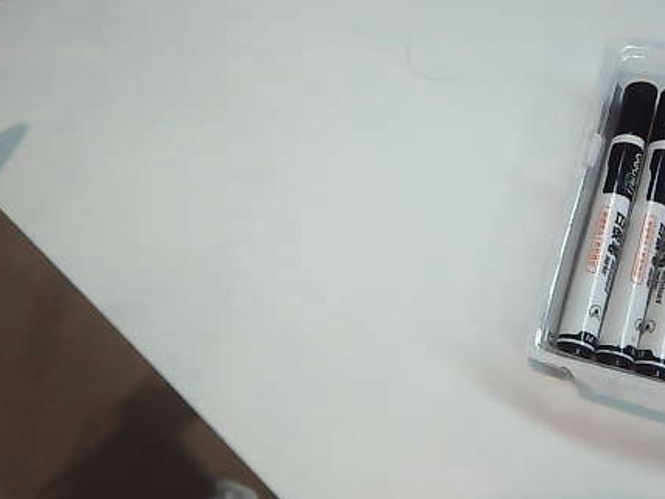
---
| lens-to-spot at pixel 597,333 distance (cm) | 31.5 |
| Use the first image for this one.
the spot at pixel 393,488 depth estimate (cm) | 32.1 |
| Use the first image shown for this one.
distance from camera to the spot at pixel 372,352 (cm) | 35.0 |
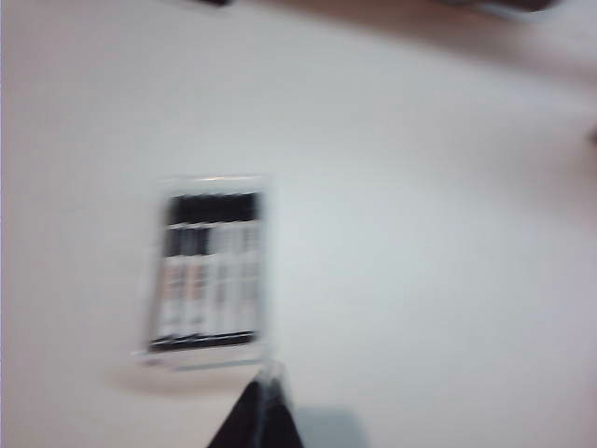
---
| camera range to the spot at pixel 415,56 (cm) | 56.3 |
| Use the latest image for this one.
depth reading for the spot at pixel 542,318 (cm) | 39.2 |
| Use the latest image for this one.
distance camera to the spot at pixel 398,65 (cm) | 55.1 |
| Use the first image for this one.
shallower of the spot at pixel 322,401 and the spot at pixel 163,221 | spot at pixel 322,401 |
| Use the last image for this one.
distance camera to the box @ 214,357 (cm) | 34.8 |
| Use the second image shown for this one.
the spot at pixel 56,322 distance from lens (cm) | 35.2 |
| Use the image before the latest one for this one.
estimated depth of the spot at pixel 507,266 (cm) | 35.3 |
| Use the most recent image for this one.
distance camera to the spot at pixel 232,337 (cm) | 34.0 |
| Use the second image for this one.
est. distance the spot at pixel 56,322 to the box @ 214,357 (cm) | 13.4 |
